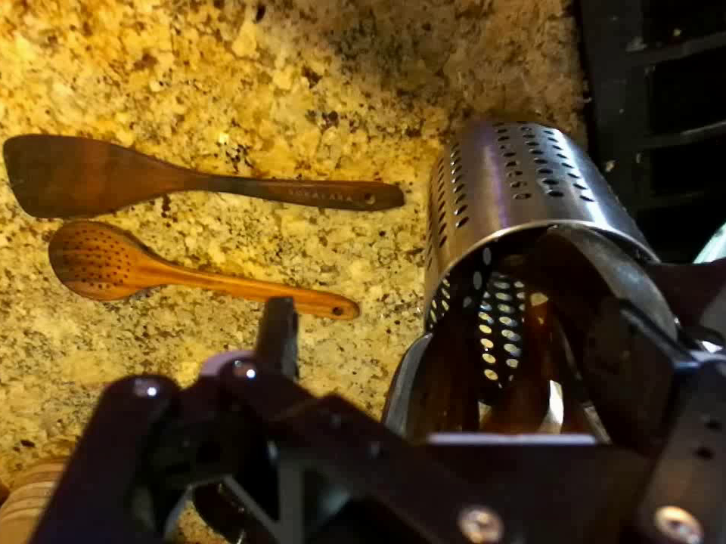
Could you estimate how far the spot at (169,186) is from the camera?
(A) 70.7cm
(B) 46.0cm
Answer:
(B) 46.0cm
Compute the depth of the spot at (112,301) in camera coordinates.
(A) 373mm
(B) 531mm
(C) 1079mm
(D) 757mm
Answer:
(B) 531mm
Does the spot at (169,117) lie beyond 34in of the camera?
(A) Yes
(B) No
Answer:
(B) No
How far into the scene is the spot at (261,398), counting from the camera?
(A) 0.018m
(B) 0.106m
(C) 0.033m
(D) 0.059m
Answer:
(B) 0.106m
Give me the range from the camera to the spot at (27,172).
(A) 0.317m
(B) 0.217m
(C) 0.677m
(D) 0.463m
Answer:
(D) 0.463m
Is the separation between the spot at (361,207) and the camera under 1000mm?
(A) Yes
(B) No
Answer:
(A) Yes
